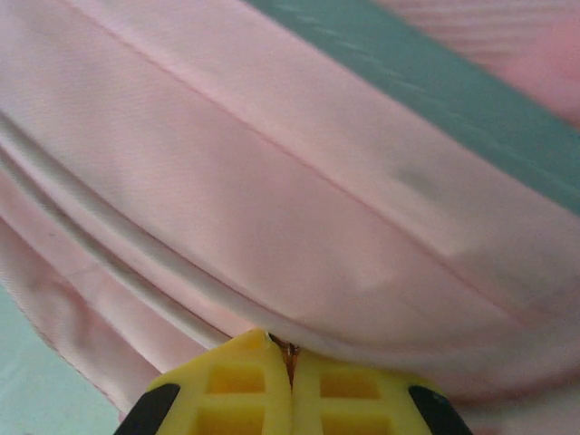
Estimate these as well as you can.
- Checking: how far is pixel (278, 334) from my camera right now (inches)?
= 3.2
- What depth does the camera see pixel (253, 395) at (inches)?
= 2.4
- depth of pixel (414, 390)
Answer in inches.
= 2.5
